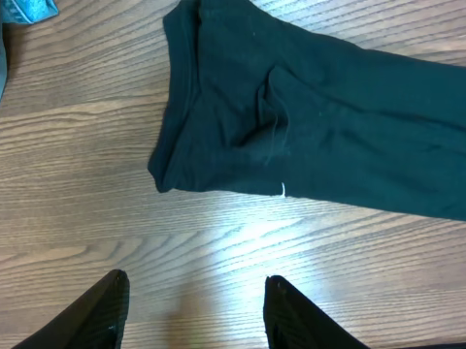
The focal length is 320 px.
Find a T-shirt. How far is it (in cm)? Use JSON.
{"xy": [308, 116], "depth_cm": 31.4}
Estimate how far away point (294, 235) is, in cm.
35.9
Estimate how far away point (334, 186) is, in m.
0.336
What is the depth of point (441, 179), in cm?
32.6
